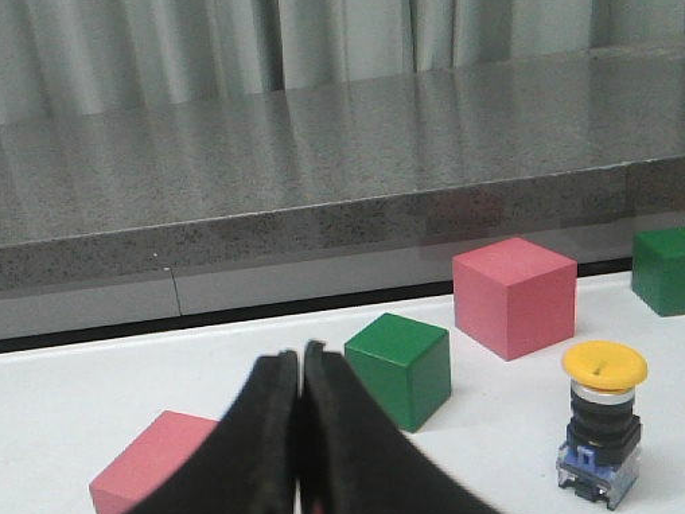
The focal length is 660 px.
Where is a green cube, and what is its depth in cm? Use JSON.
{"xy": [397, 354], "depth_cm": 39.5}
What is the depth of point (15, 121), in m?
1.176
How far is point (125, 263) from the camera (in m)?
0.541
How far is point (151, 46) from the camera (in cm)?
117.1
